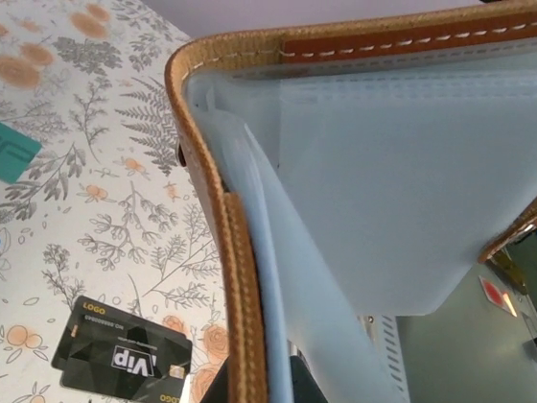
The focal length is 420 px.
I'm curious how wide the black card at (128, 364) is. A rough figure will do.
My estimate is 6 centimetres.
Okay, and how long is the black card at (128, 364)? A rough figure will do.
Around 8 centimetres, longest side.
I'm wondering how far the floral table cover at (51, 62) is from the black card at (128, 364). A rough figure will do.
About 31 centimetres, straight-line.
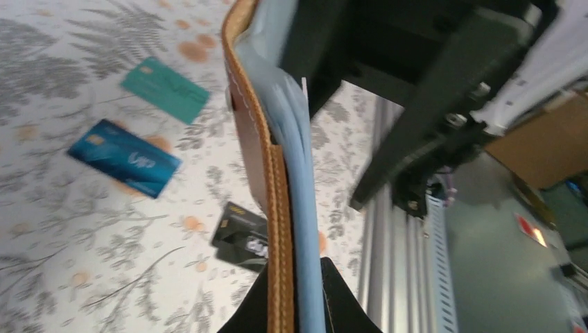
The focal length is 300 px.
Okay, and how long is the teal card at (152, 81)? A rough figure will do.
Around 9 centimetres, longest side.
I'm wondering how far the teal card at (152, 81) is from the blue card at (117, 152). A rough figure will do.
About 11 centimetres, straight-line.
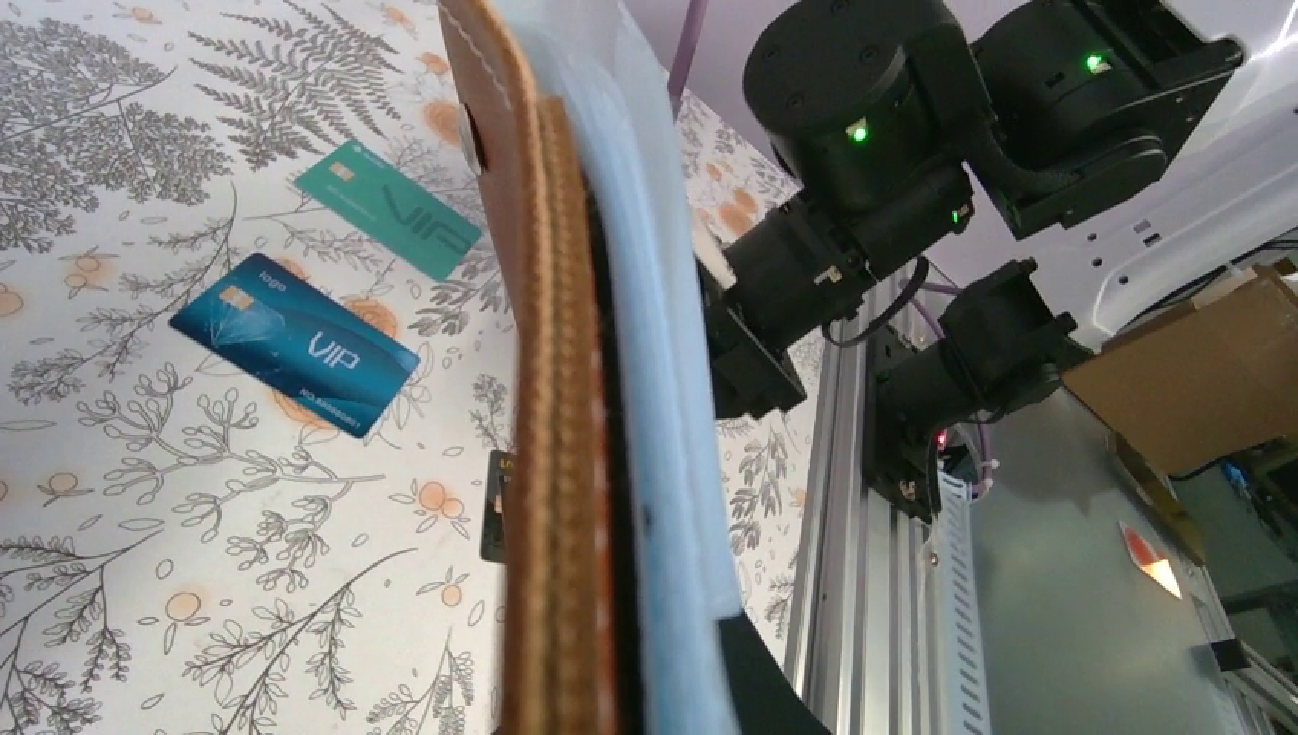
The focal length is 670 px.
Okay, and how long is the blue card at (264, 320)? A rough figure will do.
Around 9 centimetres, longest side.
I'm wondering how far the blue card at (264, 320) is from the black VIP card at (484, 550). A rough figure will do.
About 13 centimetres, straight-line.
